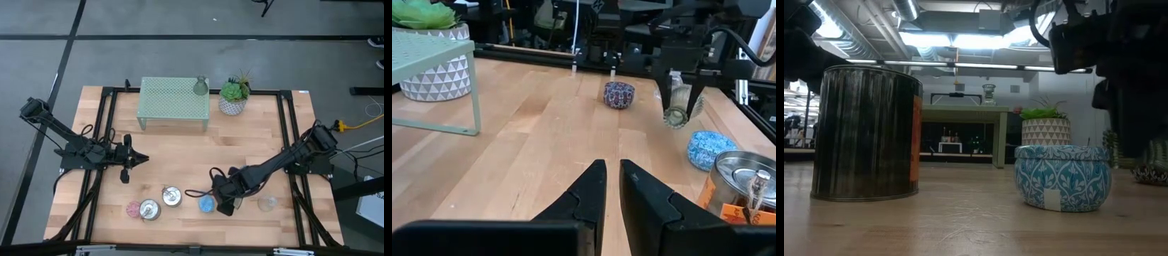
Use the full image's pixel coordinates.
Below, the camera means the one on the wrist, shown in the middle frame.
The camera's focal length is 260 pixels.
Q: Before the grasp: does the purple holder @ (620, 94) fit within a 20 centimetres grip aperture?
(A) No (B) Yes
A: B
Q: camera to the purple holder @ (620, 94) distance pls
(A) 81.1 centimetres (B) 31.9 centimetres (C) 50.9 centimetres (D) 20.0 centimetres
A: C
